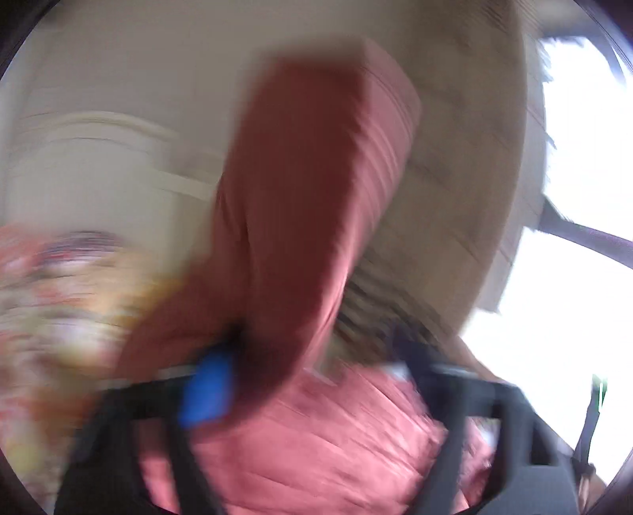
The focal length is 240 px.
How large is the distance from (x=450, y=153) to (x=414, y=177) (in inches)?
7.03

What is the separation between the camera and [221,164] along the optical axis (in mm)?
919

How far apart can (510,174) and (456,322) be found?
412 millimetres

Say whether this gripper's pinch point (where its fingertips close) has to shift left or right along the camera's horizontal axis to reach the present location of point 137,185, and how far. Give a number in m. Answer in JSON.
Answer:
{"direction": "left", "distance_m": 0.771}

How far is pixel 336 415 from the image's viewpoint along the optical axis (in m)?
0.309

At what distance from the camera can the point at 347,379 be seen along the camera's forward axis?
0.395m

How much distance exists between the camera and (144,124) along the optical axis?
742mm

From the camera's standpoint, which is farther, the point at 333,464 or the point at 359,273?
the point at 359,273

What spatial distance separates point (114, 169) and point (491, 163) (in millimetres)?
1437

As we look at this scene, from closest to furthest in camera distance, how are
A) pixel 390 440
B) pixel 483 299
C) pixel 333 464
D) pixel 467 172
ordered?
pixel 333 464 → pixel 390 440 → pixel 483 299 → pixel 467 172

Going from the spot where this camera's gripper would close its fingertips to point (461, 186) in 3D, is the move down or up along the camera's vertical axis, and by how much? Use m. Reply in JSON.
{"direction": "up", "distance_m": 0.258}

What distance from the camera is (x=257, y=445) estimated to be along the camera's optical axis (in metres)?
0.230

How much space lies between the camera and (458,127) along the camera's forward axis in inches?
23.72

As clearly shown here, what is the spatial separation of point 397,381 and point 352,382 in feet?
0.299

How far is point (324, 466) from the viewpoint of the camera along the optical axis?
217 mm

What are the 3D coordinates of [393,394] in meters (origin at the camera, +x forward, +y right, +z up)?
(0.367, 0.137, -0.234)

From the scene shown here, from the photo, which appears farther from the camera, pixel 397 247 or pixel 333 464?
pixel 397 247

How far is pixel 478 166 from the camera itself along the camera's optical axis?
573mm

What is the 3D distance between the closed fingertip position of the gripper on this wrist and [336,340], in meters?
0.770

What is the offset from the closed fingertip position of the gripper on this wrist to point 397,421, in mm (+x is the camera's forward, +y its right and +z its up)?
(177, 130, -217)

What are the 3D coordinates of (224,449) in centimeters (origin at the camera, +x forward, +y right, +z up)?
(20.9, -10.6, -22.2)

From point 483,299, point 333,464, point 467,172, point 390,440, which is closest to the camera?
point 333,464

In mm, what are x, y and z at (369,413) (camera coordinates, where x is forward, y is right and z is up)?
(322, 85, -238)

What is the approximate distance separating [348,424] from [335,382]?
0.309 ft

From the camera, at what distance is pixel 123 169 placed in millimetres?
771

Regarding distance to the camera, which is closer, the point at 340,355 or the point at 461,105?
the point at 461,105

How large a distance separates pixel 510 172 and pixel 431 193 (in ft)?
1.194
